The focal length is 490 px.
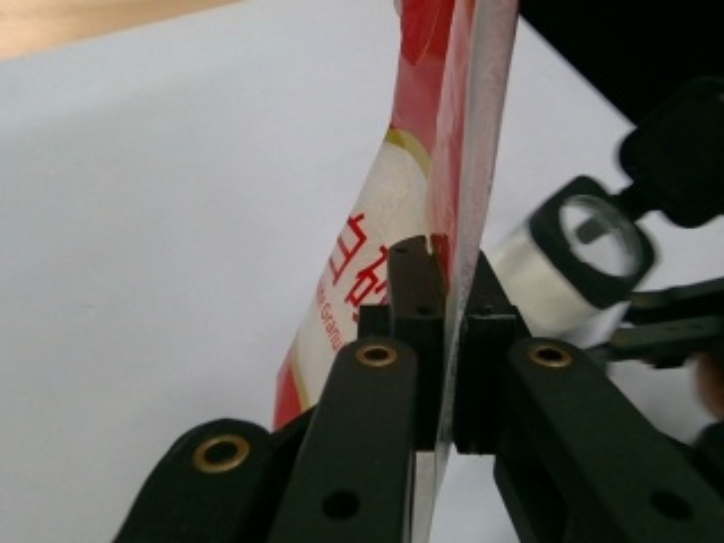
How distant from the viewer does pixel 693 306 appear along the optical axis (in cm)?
23.2

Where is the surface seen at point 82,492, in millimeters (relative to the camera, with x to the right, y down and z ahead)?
(-121, 95, 215)

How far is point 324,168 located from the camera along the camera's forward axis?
1.123 feet

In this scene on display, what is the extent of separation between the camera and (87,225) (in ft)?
0.88

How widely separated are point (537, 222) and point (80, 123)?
0.28 metres

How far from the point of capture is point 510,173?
1.334 ft

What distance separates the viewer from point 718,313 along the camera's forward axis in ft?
0.75

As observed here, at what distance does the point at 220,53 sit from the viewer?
358 millimetres

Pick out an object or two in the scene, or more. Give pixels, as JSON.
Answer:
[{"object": "pouch", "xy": [433, 168]}]

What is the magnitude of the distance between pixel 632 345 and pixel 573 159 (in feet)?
0.87

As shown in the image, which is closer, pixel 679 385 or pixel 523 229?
pixel 523 229

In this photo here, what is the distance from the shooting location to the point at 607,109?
503 millimetres

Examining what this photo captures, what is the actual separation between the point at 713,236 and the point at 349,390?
0.53 metres

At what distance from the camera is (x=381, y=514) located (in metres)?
0.05

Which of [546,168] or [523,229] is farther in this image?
[546,168]

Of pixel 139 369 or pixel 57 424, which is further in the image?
pixel 139 369

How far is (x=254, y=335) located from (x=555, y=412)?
0.23 meters

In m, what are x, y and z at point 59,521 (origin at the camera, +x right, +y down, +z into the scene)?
(-0.126, 0.105, 0.208)
